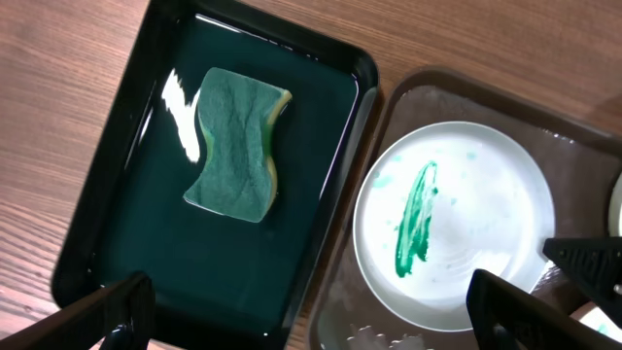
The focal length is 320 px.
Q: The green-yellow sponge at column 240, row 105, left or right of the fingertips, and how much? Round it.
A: Left by 6cm.
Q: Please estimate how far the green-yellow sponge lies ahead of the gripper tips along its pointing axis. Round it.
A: 18cm.
